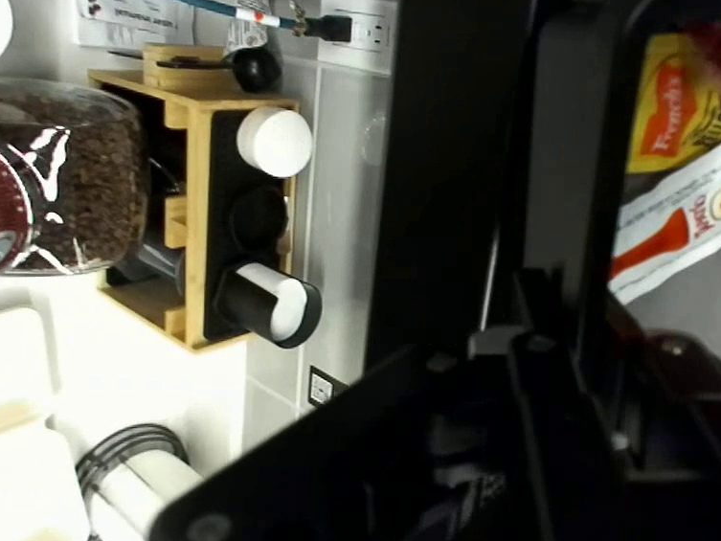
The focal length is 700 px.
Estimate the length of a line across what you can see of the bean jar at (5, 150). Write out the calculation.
Real size ≈ 16.3 cm
Edges: (5, 79), (5, 272)
Size in pixels = 272 - 79 = 193 px
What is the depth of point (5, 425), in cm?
74.0
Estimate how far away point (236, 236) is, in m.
0.69
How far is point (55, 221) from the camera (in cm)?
57.4
